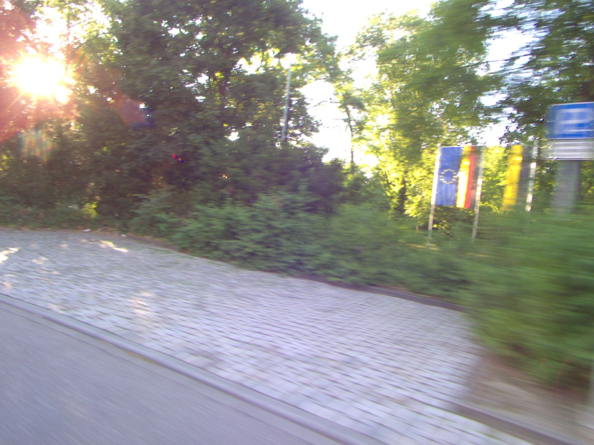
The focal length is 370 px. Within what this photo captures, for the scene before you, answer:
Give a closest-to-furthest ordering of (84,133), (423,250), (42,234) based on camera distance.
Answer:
(423,250), (42,234), (84,133)

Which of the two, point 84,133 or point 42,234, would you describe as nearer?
point 42,234

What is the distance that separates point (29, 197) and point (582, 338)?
1639 cm

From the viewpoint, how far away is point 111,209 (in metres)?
15.6

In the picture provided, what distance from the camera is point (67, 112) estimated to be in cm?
1376

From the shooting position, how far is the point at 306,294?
721cm

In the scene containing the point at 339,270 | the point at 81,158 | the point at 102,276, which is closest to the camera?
the point at 102,276

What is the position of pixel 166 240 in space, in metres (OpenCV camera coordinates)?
(-4.39, 0.60, 12.36)

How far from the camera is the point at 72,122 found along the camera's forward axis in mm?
15510

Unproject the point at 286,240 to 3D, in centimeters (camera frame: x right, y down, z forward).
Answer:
(-28, 46, 983)

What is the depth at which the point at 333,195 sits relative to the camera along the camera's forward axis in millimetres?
11380

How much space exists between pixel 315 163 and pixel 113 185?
9029mm

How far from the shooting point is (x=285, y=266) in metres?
9.08

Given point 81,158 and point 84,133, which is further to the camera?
point 81,158

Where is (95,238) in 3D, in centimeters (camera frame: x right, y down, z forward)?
(-716, 55, 1310)

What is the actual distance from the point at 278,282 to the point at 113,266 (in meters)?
3.69

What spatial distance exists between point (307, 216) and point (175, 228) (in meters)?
5.66

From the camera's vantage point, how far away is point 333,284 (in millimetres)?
8467

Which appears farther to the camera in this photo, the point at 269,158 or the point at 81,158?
the point at 81,158

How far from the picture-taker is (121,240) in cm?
1363

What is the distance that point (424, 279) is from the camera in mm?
7758

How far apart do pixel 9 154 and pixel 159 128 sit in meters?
5.37

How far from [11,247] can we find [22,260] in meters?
2.16
